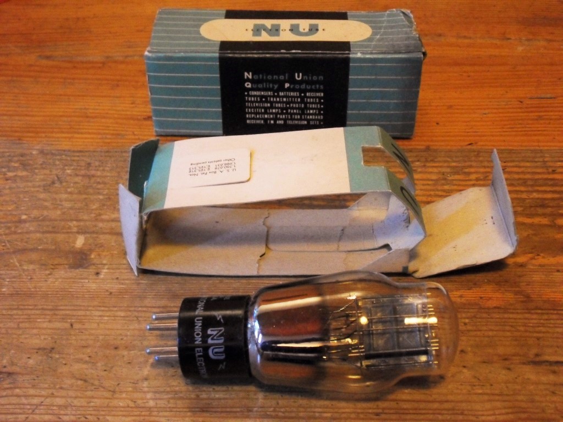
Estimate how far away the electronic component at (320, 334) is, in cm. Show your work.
Endpoints: (147, 330), (458, 330)
Physical size ~ 13.1 cm
Size in the image = 458 - 147 = 311 px
Focal length ~ 840 px
Distance = focal length * physical size / size in the image = 840 * 13.1 / 311 = 35.4 cm
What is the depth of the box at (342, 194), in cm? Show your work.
Endpoints: (118, 199), (512, 203)
Physical size ~ 20.0 cm
Size in the image = sqrt((512 - 118)**2 + (203 - 199)**2) = 394 px
Distance = focal length * physical size / size in the image = 840 * 20.0 / 394 = 42.6 cm
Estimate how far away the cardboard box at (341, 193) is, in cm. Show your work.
Endpoints: (119, 201), (512, 203)
Physical size ~ 19.9 cm
Size in the image = sqrt((512 - 119)**2 + (203 - 201)**2) = 393 px
Distance = focal length * physical size / size in the image = 840 * 19.9 / 393 = 42.5 cm
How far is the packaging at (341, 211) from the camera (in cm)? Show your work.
Endpoints: (118, 201), (511, 201)
Physical size ~ 19.9 cm
Size in the image = 511 - 118 = 393 px
Distance = focal length * physical size / size in the image = 840 * 19.9 / 393 = 42.5 cm
